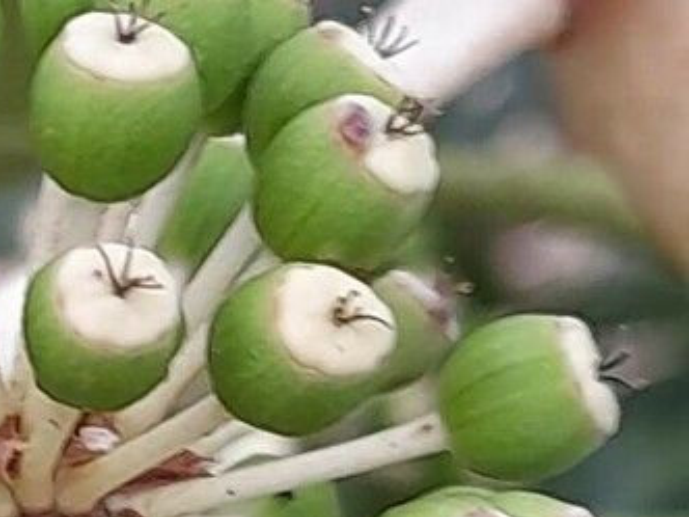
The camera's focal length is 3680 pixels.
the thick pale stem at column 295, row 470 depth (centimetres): 12.9
